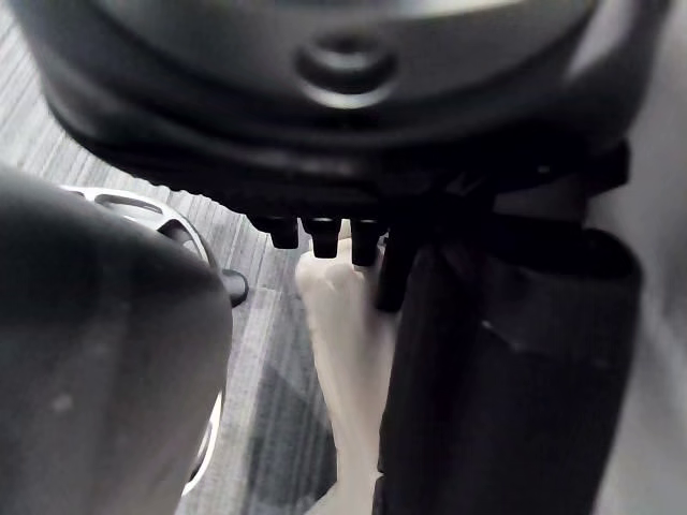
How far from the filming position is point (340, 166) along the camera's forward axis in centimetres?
5.6

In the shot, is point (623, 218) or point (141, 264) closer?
point (623, 218)

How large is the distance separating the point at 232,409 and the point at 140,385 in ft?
1.744

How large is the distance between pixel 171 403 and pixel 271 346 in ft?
1.652

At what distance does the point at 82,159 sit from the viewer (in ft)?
1.814

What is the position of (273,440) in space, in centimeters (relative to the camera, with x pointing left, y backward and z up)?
(14.4, -55.0, -28.3)

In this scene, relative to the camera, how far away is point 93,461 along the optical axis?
66 millimetres

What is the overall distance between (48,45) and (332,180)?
45 mm

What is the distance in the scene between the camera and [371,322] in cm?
11.7

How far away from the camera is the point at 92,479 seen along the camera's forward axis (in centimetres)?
6.6

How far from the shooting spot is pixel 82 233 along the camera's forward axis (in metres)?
0.063

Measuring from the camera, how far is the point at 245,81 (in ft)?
0.153

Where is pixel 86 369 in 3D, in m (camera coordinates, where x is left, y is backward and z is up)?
(0.054, -0.064, -0.019)

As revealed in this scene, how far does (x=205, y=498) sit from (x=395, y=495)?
0.606 m

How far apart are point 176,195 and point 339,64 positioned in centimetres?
62.9

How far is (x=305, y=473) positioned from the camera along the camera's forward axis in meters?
0.554

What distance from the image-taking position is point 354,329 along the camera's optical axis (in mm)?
120

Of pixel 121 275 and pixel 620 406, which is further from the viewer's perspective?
pixel 121 275

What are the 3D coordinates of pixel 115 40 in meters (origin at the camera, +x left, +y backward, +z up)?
(0.033, -0.043, 0.032)

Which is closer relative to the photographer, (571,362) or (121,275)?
(571,362)
